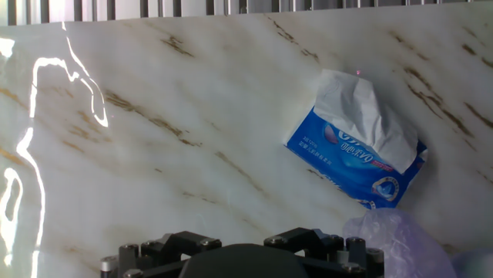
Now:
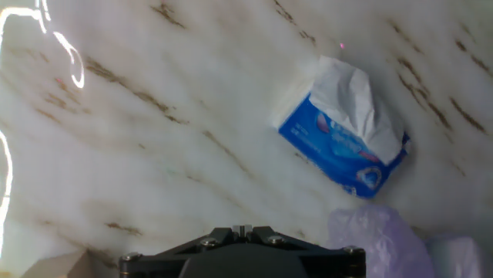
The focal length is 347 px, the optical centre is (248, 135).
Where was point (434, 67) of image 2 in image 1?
[444, 73]
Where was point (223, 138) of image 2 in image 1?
[235, 158]
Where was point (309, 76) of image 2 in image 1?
[315, 91]
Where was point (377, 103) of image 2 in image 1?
[384, 111]
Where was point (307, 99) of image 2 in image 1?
[312, 111]
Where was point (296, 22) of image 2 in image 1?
[297, 41]
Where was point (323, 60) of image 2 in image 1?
[324, 73]
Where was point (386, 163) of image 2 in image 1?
[401, 172]
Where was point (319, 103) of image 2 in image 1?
[323, 113]
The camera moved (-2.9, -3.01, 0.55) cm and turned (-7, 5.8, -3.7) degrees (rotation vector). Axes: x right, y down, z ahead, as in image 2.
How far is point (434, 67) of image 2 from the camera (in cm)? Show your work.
In image 1: (444, 73)
Lens distortion: small
Corrected for the turn = (444, 73) rotated by (7, -5.8, 3.7) degrees = (409, 44)
Parallax in x = 409 - 434 = -25 px
Pixels from centre = 409 - 248 = 161 px
Depth = (focal length × move right - pixels from centre × move ahead) / parallax = (347 × (-2.9) - 161 × 0.55) / (-25) = (-1006.3 - 88.55) / (-25) = -1094.85 / (-25) = 43.8 cm
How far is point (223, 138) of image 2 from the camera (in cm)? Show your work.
In image 1: (235, 158)
Lens distortion: small
Corrected for the turn = (235, 158) rotated by (7, -5.8, 3.7) degrees = (199, 114)
Parallax in x = 199 - 223 = -24 px
Pixels from centre = 199 - 248 = -49 px
Depth = (focal length × move right - pixels from centre × move ahead) / parallax = (347 × (-2.9) - (-49) × 0.55) / (-24) = (-1006.3 - (-26.95)) / (-24) = -979.35 / (-24) = 40.8 cm
